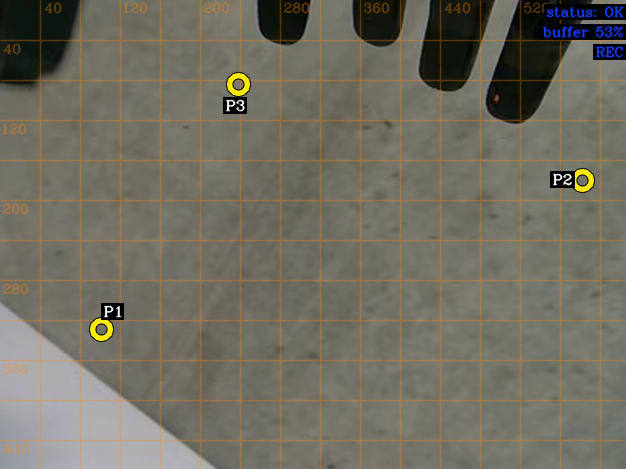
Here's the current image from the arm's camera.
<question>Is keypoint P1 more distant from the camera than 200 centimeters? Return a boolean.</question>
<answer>false</answer>
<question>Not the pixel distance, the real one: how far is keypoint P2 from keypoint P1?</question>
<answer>approx. 56 centimeters</answer>
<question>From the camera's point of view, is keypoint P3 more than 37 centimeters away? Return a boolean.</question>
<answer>true</answer>
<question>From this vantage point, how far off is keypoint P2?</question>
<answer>approx. 61 centimeters</answer>
